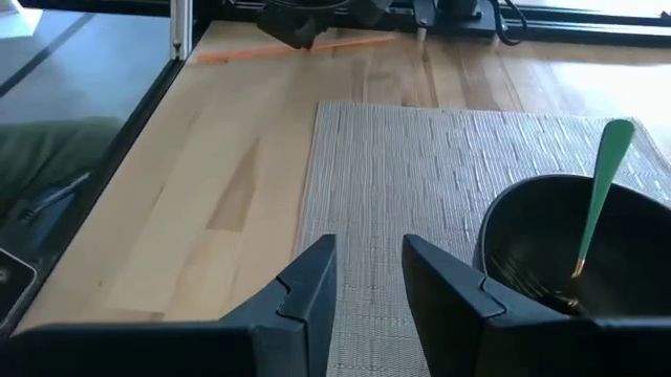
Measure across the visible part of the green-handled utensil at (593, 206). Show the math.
Real span ≈ 9.3 cm
Edge pixels: (577, 255), (622, 120)
Span in pixels = √((622 − 577)² + (255 − 120)²) = 142 px
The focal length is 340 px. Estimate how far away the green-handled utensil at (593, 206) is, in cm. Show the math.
Distance from the camera = focal length × real span ÷ span in pixels = 340 × 9.3 ÷ 142 = 22.3 cm
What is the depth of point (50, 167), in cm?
31.8
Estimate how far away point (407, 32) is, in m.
0.498
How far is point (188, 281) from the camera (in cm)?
25.2
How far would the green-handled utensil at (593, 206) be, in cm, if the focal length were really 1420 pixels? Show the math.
Distance from the camera = focal length × real span ÷ span in pixels = 1420 × 9.3 ÷ 142 = 93.0 cm
